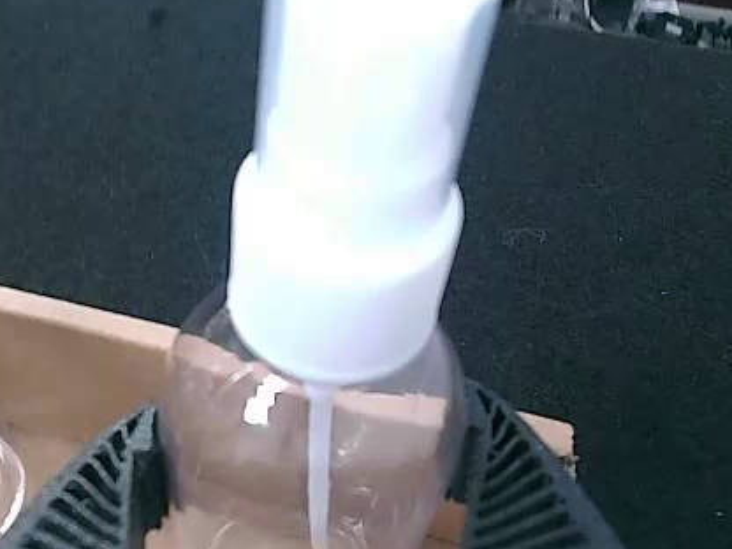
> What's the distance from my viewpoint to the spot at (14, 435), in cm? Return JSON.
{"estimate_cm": 20.2}
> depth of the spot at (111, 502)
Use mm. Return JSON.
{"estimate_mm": 106}
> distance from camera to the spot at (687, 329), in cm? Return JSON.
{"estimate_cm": 24.3}
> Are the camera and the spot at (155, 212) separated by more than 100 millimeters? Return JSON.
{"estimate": true}
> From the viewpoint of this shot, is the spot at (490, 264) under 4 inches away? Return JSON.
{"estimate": false}
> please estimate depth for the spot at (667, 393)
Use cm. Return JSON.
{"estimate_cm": 22.8}
